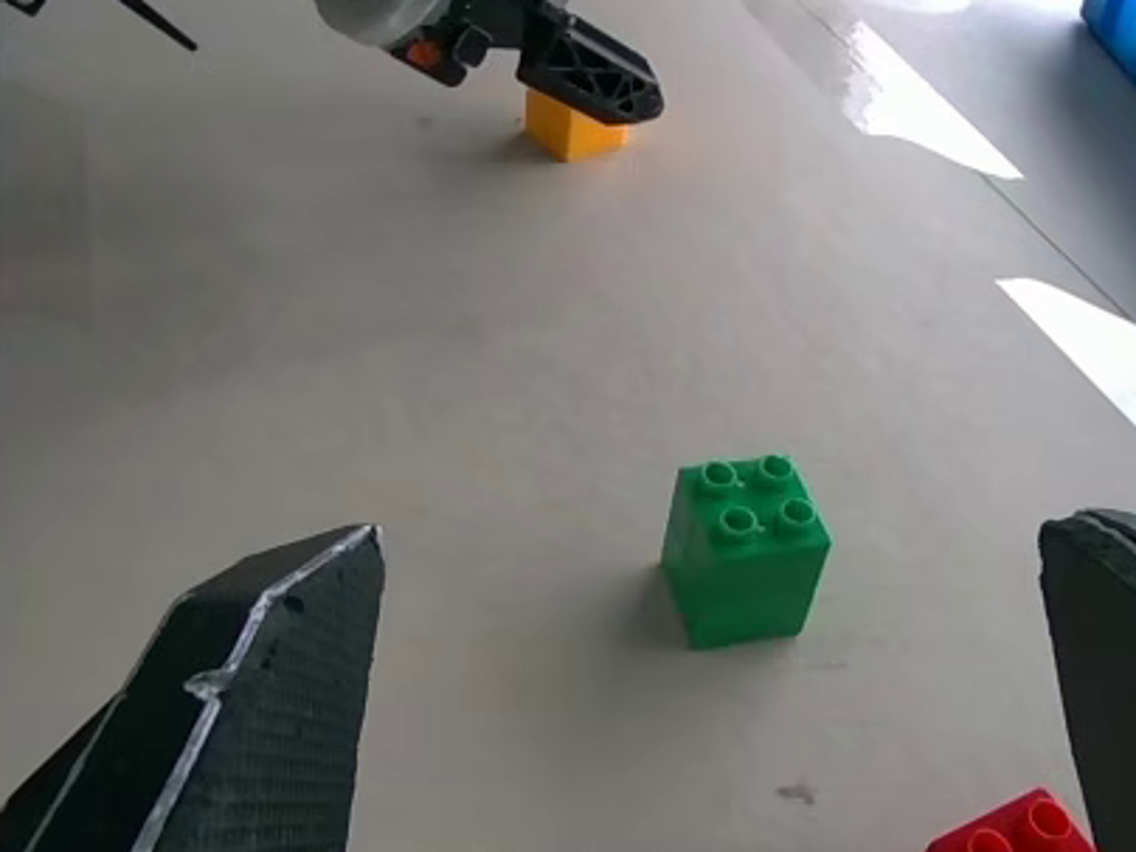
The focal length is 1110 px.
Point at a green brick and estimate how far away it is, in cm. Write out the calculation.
Pixel: (746, 538)
Endpoints: (733, 461), (758, 637)
Size in pixels = √((758 − 733)² + (637 − 461)²) = 178 px
Real size ≈ 4.4 cm
Distance from the camera = focal length × real size ÷ size in pixels = 1110 × 4.4 ÷ 178 = 27.4 cm
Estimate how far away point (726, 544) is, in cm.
25.3
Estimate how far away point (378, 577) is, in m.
0.103
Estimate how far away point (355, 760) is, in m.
0.094
